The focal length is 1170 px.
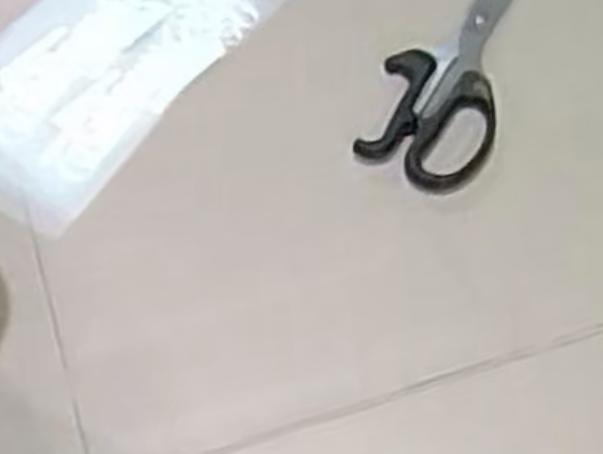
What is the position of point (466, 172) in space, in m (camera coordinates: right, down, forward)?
(0.081, -0.027, 0.568)

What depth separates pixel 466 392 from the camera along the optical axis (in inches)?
20.56

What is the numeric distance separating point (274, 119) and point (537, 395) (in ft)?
0.61

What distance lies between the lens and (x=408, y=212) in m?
0.56

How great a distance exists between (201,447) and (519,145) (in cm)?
21.6

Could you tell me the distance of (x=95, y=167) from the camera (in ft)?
1.89

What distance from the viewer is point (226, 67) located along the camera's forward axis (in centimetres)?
59.9

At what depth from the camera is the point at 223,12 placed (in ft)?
2.02

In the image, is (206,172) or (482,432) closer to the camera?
(482,432)

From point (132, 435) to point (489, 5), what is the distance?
0.29 metres

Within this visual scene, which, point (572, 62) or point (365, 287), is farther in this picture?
point (572, 62)

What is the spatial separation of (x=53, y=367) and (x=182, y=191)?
0.339 ft

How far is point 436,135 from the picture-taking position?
572 mm

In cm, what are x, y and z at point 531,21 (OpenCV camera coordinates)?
(12.3, -11.0, 61.7)

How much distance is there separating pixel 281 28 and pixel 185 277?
5.78 inches

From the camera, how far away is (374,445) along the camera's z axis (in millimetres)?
512

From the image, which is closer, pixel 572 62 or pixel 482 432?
pixel 482 432

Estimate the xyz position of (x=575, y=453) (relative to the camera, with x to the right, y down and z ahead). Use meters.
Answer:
(0.121, 0.100, 0.510)

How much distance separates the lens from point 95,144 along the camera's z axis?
1.913 feet

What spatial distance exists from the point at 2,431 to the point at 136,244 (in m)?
0.10

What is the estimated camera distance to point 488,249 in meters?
0.56
